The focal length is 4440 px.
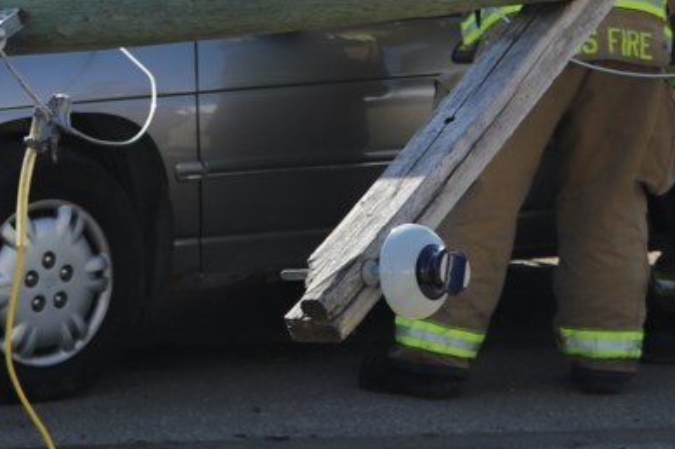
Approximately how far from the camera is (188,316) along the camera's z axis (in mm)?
14725

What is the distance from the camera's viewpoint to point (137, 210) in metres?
12.6

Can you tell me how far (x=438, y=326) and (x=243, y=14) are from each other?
5.59 feet

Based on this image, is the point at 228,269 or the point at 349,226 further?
the point at 228,269

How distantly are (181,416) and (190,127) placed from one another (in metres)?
0.88

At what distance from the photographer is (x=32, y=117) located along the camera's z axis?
12.0 metres

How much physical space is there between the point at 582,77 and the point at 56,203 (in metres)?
1.61

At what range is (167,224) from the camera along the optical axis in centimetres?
1261

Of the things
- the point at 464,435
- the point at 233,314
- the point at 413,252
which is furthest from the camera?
the point at 233,314

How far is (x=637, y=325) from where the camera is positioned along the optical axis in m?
12.8

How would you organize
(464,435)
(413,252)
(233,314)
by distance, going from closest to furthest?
(413,252) < (464,435) < (233,314)

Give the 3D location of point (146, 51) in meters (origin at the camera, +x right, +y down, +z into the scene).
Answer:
(-0.54, -0.49, 12.49)

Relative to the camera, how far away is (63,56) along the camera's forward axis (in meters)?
12.2

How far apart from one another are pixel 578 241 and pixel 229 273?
1.03 m

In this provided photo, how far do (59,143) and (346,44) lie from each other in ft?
3.84

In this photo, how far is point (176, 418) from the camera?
40.0 feet

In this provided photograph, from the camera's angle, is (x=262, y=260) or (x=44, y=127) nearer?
(x=44, y=127)

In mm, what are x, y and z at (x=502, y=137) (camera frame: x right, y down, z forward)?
(394, -207, 10605)

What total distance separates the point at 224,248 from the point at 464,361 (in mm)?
820

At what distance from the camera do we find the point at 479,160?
10.4m

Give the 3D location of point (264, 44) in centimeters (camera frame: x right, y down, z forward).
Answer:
(-21, -52, 1276)

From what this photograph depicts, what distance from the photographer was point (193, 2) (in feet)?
36.4

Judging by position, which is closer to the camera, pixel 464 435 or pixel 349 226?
pixel 349 226
